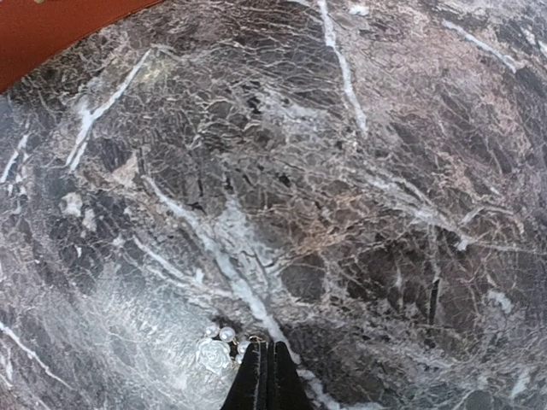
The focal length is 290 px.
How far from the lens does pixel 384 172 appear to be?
3.87 inches

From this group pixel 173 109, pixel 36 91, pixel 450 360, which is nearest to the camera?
pixel 450 360

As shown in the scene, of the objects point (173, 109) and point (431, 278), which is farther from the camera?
point (173, 109)

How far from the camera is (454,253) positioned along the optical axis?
9.1 centimetres

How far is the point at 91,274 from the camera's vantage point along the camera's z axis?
4.48 inches

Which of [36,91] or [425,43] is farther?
[36,91]

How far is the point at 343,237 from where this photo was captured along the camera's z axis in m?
0.099

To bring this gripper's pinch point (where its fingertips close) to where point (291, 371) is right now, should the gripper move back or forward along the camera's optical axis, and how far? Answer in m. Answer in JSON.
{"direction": "back", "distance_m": 0.022}

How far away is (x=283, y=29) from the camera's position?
11.1cm

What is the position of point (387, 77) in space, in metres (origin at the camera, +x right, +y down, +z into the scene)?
(0.048, -0.051, 0.101)

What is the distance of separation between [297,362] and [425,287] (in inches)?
2.11

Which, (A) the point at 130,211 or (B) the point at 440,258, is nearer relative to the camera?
(B) the point at 440,258

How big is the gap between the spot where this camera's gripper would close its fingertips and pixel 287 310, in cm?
1.7

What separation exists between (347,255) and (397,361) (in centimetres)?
4.6

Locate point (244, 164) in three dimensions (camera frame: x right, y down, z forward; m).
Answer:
(-0.008, -0.015, 0.107)

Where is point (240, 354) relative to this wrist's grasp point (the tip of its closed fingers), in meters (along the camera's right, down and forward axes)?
(-0.010, 0.004, 0.006)

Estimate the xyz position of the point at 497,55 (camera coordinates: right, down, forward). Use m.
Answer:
(0.108, -0.069, 0.093)

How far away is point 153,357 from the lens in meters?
0.105

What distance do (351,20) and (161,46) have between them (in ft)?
0.291

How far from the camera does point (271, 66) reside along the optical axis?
11.0 centimetres

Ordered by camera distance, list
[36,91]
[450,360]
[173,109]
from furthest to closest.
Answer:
[36,91]
[173,109]
[450,360]

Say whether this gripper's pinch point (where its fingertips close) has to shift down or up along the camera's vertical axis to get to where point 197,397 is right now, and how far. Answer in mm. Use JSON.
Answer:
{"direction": "down", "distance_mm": 27}

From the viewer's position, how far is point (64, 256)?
11.8 cm

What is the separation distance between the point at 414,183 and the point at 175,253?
0.305 feet

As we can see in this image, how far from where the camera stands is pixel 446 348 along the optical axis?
3.44 inches

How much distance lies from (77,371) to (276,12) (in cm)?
19.9

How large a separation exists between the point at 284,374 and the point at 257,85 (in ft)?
0.333
